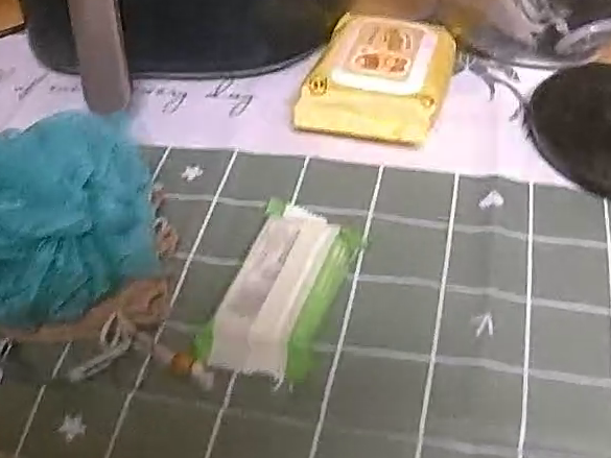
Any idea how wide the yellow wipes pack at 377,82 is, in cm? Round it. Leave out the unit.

9

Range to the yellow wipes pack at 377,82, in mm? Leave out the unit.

498

